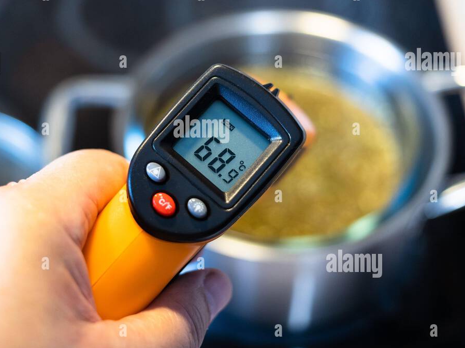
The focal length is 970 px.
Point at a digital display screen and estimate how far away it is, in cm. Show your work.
Pixel: (219, 144)
Endpoints: (174, 127), (257, 159)
Apparent size = √((257 − 174)² + (159 − 127)²) = 89 px
Actual size ≈ 3.4 cm
Depth = focal length × actual size / apparent size = 970 × 3.4 / 89 = 37.1 cm
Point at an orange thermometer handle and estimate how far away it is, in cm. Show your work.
Pixel: (130, 260)
Endpoints: (123, 186), (134, 313)
Apparent size = √((134 − 123)² + (313 − 186)²) = 127 px
Actual size ≈ 4.9 cm
Depth = focal length × actual size / apparent size = 970 × 4.9 / 127 = 37.4 cm
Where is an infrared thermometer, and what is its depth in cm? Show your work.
Pixel: (188, 185)
Endpoints: (96, 304), (271, 85)
Apparent size = √((271 − 96)² + (304 − 85)²) = 280 px
Actual size ≈ 10.8 cm
Depth = focal length × actual size / apparent size = 970 × 10.8 / 280 = 37.4 cm
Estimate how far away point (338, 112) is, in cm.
54.0
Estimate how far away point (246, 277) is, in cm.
44.7
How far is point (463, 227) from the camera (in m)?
0.52
